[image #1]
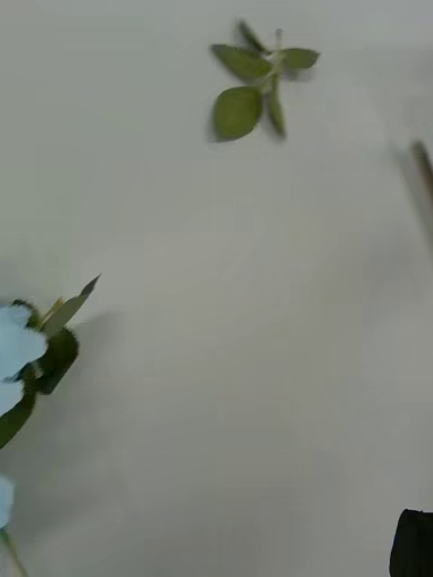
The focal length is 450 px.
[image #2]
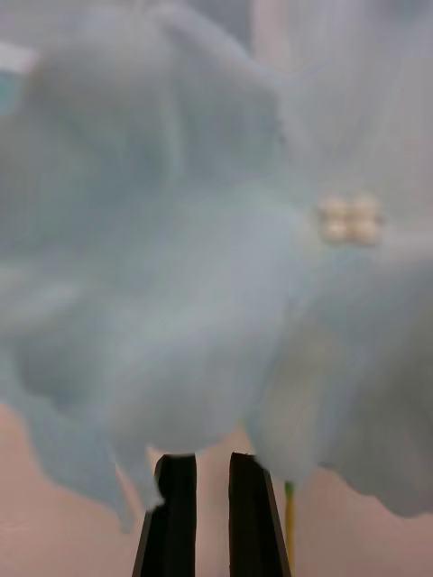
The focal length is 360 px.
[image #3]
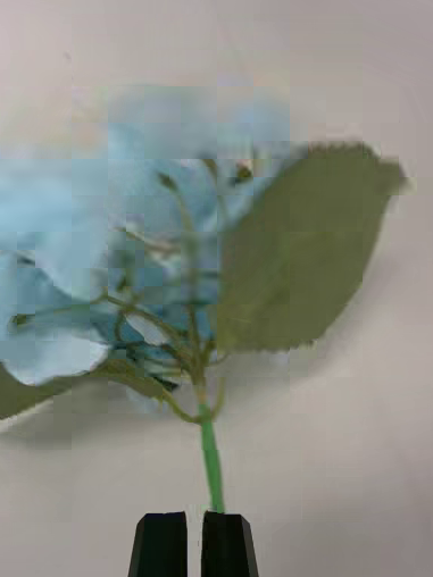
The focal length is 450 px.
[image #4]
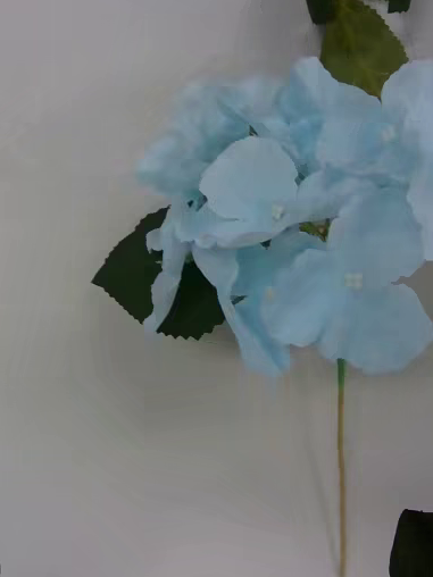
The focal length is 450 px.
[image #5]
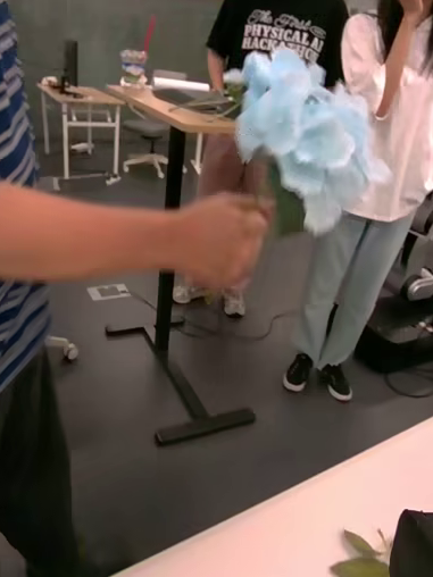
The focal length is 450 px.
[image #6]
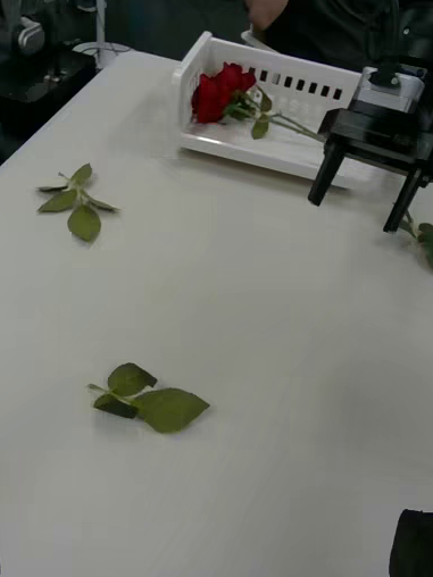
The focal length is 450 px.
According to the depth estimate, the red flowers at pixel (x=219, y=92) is 812 millimeters from the camera.
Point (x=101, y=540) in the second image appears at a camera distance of 131 millimeters.
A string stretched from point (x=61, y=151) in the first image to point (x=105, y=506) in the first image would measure 257 millimeters.
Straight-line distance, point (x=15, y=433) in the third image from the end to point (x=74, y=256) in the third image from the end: 120 millimeters.
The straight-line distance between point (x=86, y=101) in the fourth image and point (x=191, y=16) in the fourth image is 71 millimeters.
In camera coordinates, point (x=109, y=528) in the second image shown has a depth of 132 millimeters.
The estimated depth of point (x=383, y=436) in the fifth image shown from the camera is 1670 millimeters.
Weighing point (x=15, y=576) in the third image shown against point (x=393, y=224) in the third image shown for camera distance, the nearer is point (x=15, y=576) in the third image shown.
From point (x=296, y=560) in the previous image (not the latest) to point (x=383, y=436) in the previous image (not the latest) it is 1334 millimeters.
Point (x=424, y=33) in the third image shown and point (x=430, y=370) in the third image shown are 215 millimeters apart.
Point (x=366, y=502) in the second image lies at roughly 131 millimeters from the camera.
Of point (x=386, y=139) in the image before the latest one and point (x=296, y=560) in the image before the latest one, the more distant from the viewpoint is point (x=386, y=139) in the image before the latest one.
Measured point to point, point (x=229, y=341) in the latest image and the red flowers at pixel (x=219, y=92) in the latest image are 517 millimeters apart.
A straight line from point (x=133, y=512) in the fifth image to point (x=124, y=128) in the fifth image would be 3593 millimeters long.
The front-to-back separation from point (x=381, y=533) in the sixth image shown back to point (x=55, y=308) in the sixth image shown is 108 millimeters.
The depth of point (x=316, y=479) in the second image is 132 millimeters.
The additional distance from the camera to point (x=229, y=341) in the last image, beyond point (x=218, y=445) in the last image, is 89 millimeters.
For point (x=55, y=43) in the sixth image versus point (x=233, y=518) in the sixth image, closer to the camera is point (x=233, y=518) in the sixth image.
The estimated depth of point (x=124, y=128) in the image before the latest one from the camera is 4099 millimeters.
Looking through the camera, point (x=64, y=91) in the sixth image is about 2155 millimeters away.
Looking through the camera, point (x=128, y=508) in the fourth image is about 273 millimeters away.
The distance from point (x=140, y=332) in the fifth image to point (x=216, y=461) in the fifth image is 815 millimeters.
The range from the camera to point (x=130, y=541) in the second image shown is 132 millimeters.
